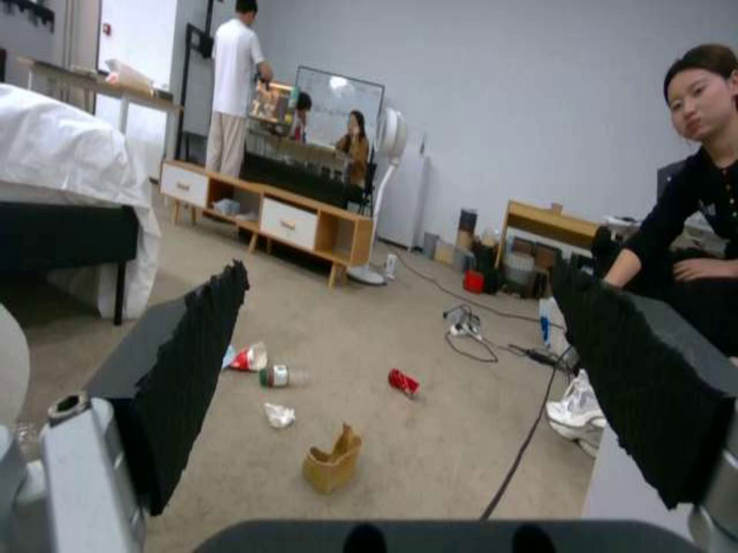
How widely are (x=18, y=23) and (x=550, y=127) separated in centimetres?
769.9

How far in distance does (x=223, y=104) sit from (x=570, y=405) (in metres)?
3.340

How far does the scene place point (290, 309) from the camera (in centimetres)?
201.9

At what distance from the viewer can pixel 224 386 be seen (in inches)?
47.59

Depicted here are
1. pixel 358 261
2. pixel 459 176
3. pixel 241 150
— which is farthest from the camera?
pixel 459 176

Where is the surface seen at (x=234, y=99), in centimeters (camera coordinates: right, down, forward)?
(-124.2, -123.0, 346.5)

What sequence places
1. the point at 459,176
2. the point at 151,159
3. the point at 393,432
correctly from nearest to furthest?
the point at 393,432 < the point at 151,159 < the point at 459,176

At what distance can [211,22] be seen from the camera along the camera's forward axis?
4.865 m

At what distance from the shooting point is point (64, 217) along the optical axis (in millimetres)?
1137

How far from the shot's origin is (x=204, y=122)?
16.453ft

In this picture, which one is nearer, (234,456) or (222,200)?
(234,456)

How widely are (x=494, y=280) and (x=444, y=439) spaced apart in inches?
113.00

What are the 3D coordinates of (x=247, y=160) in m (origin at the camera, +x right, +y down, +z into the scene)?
(-0.995, -0.716, 3.097)

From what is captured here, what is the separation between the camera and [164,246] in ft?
8.014

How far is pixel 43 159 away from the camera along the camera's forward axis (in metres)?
1.051

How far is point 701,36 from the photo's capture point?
4421mm

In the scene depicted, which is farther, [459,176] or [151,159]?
[459,176]

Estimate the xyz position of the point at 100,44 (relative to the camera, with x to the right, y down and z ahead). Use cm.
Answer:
(-351.9, -228.9, 490.6)

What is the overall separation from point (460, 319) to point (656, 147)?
3.899 meters

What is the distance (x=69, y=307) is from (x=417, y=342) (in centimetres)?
156.3

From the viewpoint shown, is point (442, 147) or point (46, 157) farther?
point (442, 147)

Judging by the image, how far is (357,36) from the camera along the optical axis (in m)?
5.624

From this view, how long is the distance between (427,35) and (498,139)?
1521 millimetres
